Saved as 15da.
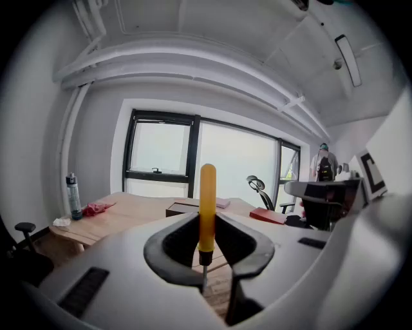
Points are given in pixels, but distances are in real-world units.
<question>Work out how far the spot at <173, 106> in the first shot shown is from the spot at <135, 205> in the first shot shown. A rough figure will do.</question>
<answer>Around 114 centimetres</answer>
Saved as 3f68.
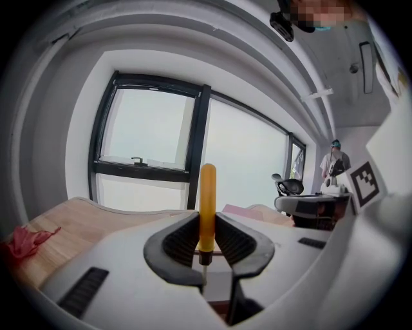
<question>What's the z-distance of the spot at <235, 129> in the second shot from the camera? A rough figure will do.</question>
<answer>Around 107 centimetres</answer>
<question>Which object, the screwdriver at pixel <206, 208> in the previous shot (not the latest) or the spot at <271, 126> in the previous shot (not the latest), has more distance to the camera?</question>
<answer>The spot at <271, 126> in the previous shot (not the latest)</answer>
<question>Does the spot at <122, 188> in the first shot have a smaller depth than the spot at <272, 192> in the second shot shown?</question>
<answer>Yes</answer>
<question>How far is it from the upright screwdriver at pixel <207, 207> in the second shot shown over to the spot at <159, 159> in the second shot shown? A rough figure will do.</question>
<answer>Around 83 centimetres</answer>
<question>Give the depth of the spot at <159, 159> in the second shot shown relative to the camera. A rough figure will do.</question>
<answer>Around 81 centimetres</answer>
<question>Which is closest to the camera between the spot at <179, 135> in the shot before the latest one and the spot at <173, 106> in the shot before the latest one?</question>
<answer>The spot at <173, 106> in the shot before the latest one</answer>
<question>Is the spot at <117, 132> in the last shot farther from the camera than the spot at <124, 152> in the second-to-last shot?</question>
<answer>No</answer>
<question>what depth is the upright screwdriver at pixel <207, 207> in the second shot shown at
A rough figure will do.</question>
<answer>Around 10 centimetres</answer>
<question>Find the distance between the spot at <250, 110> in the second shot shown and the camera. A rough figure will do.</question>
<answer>Around 105 centimetres</answer>
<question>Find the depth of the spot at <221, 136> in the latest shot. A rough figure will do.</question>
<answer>Around 101 centimetres</answer>
